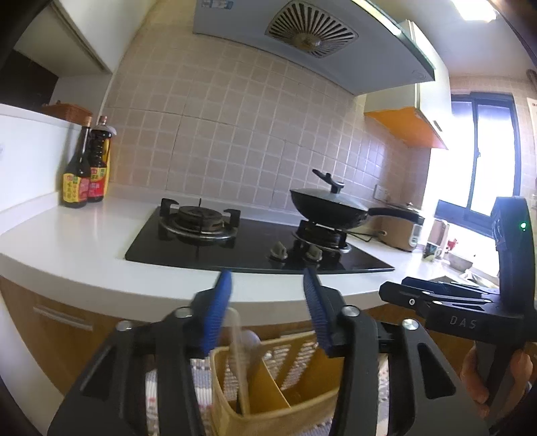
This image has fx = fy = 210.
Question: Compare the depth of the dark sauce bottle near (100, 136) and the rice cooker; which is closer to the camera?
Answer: The dark sauce bottle, I think.

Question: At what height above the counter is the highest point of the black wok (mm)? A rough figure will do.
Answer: It reaches 166mm.

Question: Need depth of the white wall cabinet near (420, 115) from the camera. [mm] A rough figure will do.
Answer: Its depth is about 691mm.

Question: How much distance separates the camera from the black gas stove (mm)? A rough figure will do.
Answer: Estimated at 459mm.

